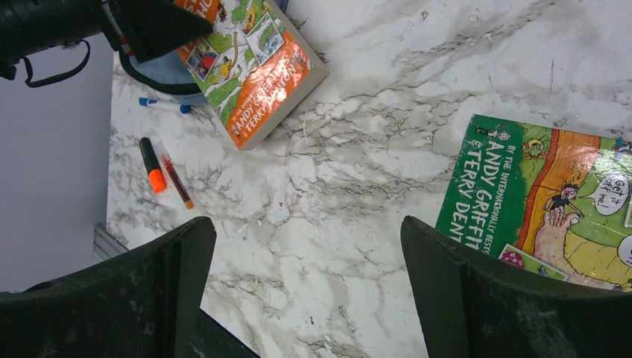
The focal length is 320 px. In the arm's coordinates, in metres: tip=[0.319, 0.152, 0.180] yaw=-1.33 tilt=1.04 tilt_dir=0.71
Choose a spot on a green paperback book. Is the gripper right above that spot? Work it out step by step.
Green paperback book: at (536, 194)
Going straight down, the gripper lands at: (429, 202)
Error right in the image ≈ 0.080 m
Error up in the image ≈ 0.009 m
Image right, in the arm's axes = (cos(yaw), sin(yaw)) = (cos(-1.33), sin(-1.33)) = (0.238, -0.971)
Image up, in the arm's axes = (-sin(yaw), cos(yaw)) = (0.971, 0.238)
Move = error right × image right + error up × image up = 0.080 × (0.238, -0.971) + 0.009 × (0.971, 0.238) = (0.028, -0.076) m
New position = tip + move = (0.319, 0.152) + (0.028, -0.076) = (0.347, 0.076) m
Distance to move = √(0.028² + (-0.076)²) = 0.081 m
Lined up (within 0.02 m)? 0.081 ≥ 0.02, so no
